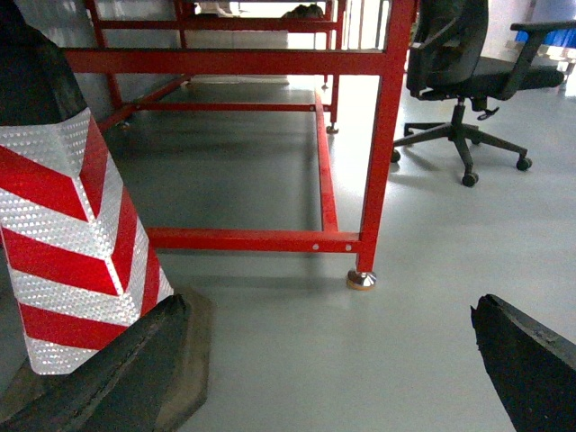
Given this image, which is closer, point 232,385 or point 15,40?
point 15,40

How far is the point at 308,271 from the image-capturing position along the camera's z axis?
3.327 feet

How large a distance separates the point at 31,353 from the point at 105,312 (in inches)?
5.89

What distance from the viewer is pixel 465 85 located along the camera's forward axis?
1399 mm

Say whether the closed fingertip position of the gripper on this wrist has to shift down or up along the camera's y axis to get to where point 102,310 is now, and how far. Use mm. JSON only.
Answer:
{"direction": "down", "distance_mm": 118}

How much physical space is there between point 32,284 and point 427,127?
1.803m

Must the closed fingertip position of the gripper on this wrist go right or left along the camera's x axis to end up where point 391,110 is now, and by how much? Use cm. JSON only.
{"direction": "right", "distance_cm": 18.4}

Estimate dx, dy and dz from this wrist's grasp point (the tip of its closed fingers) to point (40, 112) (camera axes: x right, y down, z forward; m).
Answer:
(-0.333, -0.166, 0.357)

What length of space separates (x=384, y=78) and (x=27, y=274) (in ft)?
2.239

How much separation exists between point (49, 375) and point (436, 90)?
1.618 metres

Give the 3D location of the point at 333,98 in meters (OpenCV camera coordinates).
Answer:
(0.224, -0.711, 2.018)

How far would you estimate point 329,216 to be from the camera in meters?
0.996

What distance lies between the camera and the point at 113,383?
71mm

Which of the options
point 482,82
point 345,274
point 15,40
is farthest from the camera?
point 482,82

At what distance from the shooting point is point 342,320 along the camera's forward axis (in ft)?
2.823

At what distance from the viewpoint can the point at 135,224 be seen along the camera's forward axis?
652 millimetres

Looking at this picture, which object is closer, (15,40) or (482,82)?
(15,40)

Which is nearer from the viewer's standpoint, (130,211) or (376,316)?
(130,211)

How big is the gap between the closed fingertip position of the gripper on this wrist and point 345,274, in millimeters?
919

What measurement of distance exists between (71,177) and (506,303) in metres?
0.548

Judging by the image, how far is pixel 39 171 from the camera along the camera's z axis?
0.482m

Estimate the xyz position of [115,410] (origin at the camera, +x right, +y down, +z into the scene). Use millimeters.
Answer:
(-36, 38, 72)

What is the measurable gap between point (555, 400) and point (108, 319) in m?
0.639

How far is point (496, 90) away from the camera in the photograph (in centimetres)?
139.4

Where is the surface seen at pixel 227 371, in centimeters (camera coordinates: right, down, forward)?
(-13.7, 30.4, 74.0)

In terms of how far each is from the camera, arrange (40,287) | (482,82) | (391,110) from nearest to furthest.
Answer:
(40,287) < (391,110) < (482,82)

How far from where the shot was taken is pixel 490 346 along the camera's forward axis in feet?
0.294
